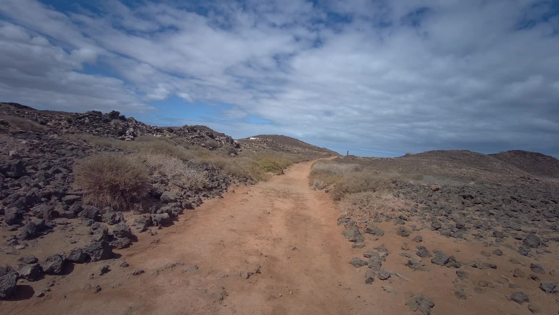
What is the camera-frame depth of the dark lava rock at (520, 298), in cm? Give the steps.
Edge pixels: (511, 294), (528, 301)
True size across the view ≈ 30.4 cm
Size in the image = sqrt((528 - 511)^2 + (301 - 294)^2) = 18 px
Focal length ≈ 250 px
Depth = focal length * true size / size in the image = 250 * 30.4 / 18 = 422.2 cm
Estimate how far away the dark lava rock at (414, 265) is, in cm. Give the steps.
Edge pixels: (406, 263), (422, 267)
True size across the view ≈ 35.9 cm
Size in the image = sqrt((422 - 406)^2 + (267 - 263)^2) = 16 px
Depth = focal length * true size / size in the image = 250 * 35.9 / 16 = 560.9 cm
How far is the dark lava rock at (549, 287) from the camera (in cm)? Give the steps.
Edge pixels: (539, 285), (558, 285)
True size across the view ≈ 33.2 cm
Size in the image = 558 - 539 = 19 px
Depth = focal length * true size / size in the image = 250 * 33.2 / 19 = 436.8 cm
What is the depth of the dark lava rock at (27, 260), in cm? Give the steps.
Edge pixels: (18, 261), (38, 259)
True size across the view ≈ 31.2 cm
Size in the image = sqrt((38 - 18)^2 + (261 - 259)^2) = 20 px
Depth = focal length * true size / size in the image = 250 * 31.2 / 20 = 390.0 cm
